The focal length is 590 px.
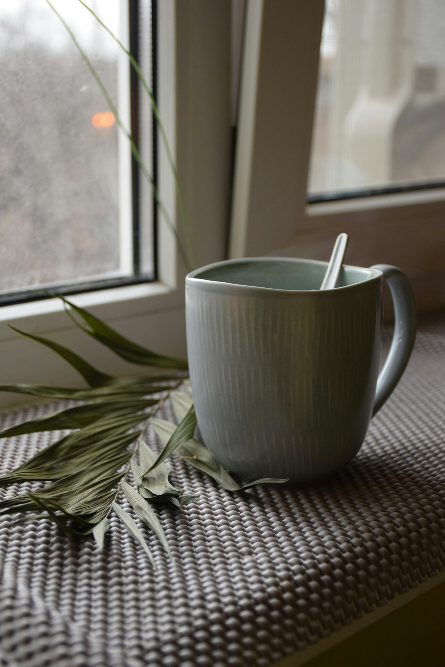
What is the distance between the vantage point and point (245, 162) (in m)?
0.59

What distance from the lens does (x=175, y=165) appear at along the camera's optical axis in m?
0.57

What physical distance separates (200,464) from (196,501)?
0.03m

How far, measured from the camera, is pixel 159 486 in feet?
1.21

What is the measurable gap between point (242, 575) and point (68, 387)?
10.3 inches

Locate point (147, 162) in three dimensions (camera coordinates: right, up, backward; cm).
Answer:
(-7, 17, -59)

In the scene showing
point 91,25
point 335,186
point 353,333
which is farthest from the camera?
point 335,186

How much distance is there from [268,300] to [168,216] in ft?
0.94

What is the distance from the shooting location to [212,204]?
616 mm

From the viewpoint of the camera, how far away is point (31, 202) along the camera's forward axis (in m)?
0.54

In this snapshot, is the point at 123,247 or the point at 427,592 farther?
the point at 123,247

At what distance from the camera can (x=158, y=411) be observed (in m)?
0.51

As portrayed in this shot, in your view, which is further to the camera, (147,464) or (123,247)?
(123,247)

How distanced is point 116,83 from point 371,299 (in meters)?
0.36

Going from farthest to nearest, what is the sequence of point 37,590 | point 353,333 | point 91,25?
point 91,25, point 353,333, point 37,590

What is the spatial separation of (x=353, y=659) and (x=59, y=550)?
0.18 meters

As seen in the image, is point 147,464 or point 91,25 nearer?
point 147,464

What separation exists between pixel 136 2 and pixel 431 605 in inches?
21.6

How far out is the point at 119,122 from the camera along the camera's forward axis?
18.3 inches

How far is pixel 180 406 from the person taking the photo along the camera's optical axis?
1.63 ft

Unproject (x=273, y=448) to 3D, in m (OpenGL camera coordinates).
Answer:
(0.03, -0.07, -0.36)

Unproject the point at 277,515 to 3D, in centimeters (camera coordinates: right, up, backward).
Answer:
(3, -11, -36)

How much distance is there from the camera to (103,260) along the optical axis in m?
0.60
